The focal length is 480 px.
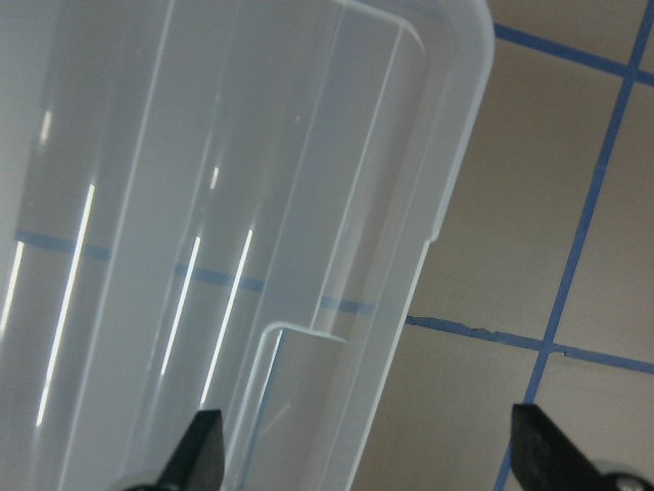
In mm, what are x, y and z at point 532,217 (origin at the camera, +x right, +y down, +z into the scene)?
(172, -24, 402)

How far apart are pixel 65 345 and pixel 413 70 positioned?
0.351 metres

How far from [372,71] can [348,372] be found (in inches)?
9.78

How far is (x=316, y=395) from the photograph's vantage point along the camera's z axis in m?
0.410

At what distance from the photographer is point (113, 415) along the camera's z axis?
0.394 meters

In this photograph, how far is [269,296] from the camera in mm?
390

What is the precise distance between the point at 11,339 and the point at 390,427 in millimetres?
321

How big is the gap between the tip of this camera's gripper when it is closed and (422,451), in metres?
0.307

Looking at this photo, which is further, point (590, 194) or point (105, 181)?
point (590, 194)

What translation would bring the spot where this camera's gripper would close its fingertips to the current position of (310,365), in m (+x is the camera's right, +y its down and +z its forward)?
(-0.028, 0.044, 0.244)

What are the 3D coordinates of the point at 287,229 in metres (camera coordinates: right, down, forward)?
(-0.033, -0.013, 0.382)

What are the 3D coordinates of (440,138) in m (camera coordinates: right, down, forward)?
(0.090, -0.086, 0.383)

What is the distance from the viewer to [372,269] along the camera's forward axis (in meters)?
0.396

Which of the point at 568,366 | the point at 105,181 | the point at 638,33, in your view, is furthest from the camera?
the point at 568,366

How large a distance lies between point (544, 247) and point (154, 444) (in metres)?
0.372

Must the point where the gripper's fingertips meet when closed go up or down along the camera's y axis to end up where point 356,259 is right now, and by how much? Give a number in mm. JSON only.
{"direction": "up", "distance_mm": 46}

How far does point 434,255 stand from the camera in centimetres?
39.9

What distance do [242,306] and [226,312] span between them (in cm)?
1.4

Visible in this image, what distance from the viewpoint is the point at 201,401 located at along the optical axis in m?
0.400

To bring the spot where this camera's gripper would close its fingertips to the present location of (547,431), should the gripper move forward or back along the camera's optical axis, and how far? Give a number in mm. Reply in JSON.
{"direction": "back", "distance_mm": 35}

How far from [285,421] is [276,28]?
320mm

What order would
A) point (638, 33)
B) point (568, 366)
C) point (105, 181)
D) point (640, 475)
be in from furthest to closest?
point (640, 475) → point (568, 366) → point (638, 33) → point (105, 181)

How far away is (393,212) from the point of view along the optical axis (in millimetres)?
389

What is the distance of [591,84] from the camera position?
0.388m

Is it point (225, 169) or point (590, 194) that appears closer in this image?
point (225, 169)

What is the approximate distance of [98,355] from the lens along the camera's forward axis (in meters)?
0.384
